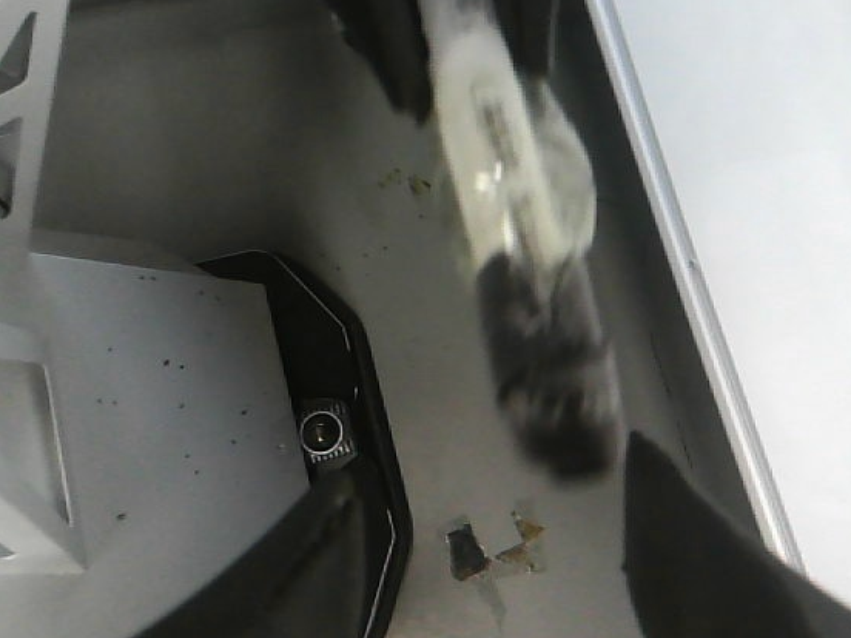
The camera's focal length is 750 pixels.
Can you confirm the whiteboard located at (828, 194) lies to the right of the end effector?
Yes
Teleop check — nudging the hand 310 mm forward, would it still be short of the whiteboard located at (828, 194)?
No
